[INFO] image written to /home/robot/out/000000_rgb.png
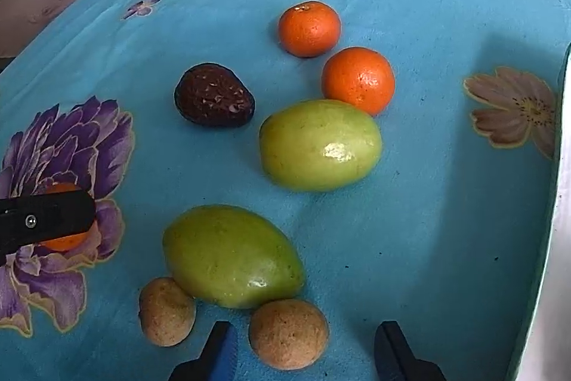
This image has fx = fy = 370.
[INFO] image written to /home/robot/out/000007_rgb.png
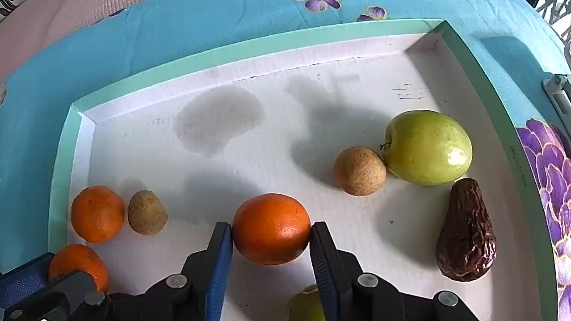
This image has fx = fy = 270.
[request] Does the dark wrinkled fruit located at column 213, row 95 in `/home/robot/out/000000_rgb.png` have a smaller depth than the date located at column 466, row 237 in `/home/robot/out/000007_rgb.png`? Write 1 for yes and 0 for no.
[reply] 0
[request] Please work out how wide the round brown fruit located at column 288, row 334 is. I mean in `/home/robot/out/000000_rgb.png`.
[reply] 0.026 m
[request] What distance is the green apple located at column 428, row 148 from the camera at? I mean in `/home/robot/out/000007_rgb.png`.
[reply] 0.111 m
